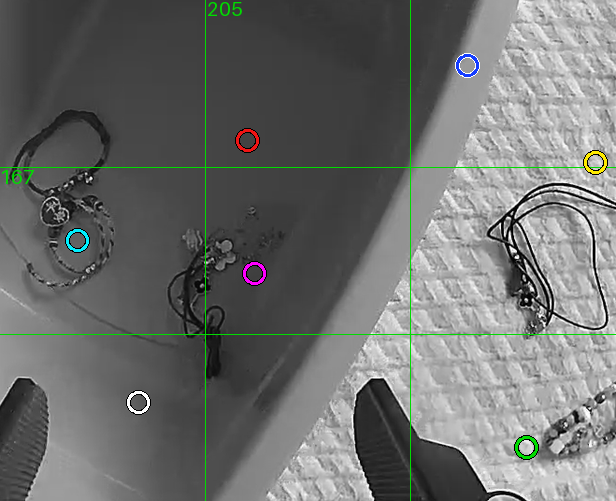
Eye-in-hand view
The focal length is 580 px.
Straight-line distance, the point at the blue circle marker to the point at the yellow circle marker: 24.0 cm.
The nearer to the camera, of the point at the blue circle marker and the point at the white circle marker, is the point at the blue circle marker.
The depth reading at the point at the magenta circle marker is 36.2 cm.
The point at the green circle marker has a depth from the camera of 37.0 cm.
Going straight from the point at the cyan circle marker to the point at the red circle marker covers 13.1 cm.
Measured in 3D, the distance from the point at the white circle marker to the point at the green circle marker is 26.8 cm.
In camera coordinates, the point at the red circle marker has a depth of 36.1 cm.
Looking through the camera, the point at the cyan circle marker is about 36.0 cm away.
